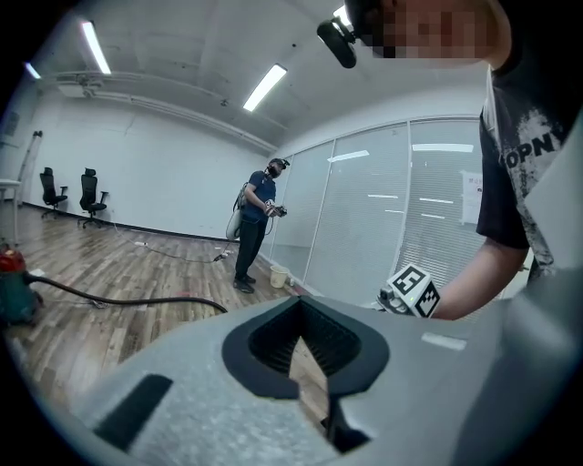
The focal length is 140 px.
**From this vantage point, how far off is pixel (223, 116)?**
2.47 m

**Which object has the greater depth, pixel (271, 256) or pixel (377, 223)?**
pixel (271, 256)

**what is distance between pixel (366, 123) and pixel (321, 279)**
2.31 m

